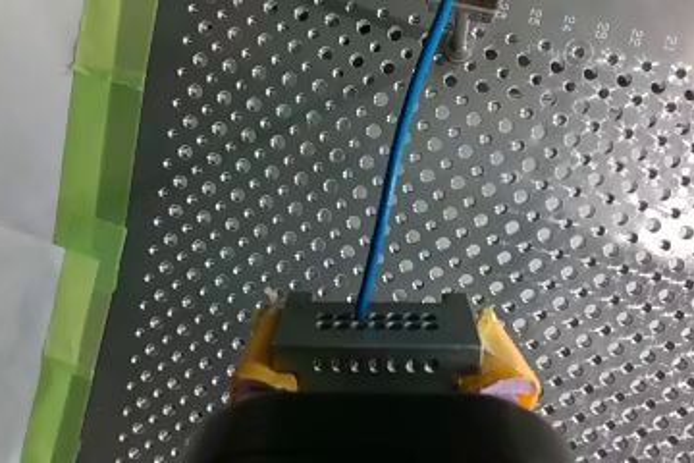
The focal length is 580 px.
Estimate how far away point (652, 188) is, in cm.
35.4
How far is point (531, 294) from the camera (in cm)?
37.4
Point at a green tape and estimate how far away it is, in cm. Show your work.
Location: (118, 20)
Opposite edges: (57, 226), (124, 236)
Apparent span = √((124 - 57)² + (236 - 226)²) = 68 px
True span ≈ 4.8 cm
Depth = focal length · true span / apparent span = 580 · 4.8 / 68 = 40.9 cm
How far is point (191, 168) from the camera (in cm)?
38.7
